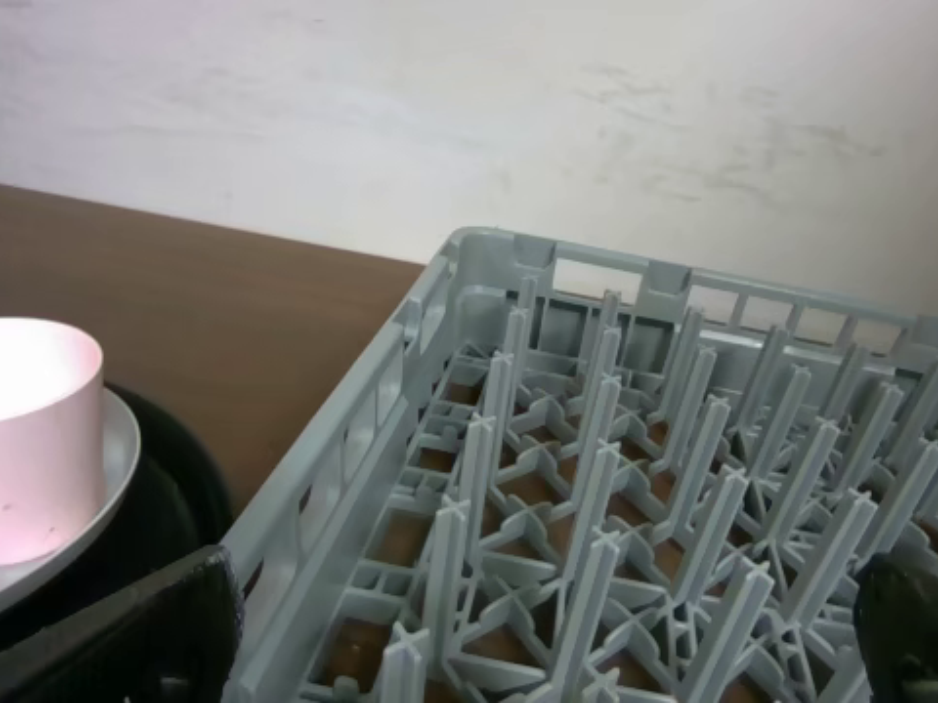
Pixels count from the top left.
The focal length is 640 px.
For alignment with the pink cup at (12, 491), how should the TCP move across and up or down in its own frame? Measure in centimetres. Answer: left by 20.4 and down by 7.9
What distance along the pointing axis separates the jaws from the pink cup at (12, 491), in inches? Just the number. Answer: 4.9
